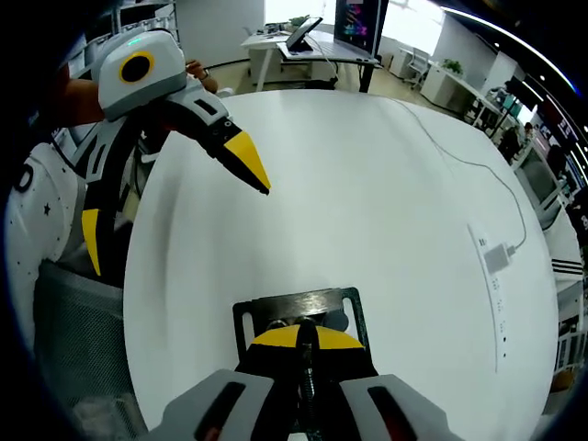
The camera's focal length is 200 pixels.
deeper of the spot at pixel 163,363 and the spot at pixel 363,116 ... The spot at pixel 363,116.
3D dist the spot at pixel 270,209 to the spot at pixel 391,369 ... 25.3 centimetres.
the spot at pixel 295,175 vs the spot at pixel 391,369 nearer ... The spot at pixel 391,369.
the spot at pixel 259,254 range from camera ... 22.2 centimetres.
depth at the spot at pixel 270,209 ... 25.0 centimetres.
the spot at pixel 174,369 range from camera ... 15.0 centimetres.
